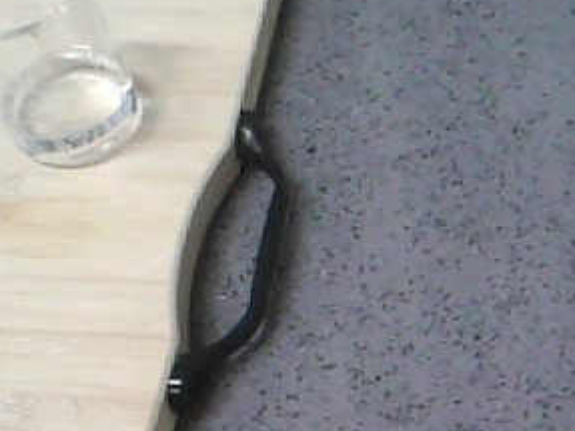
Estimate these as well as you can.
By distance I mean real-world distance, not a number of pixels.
how far between the spot at pixel 363,243 and the spot at pixel 103,313
A rough figure will do.

approximately 8 centimetres

depth from camera for the spot at pixel 103,313
A rough figure will do.

approximately 30 centimetres

What's the distance from my viewpoint to the spot at pixel 467,259? A rough figure will do.

approximately 31 centimetres

Estimate depth: the spot at pixel 363,243. A rough figure will do.

approximately 32 centimetres

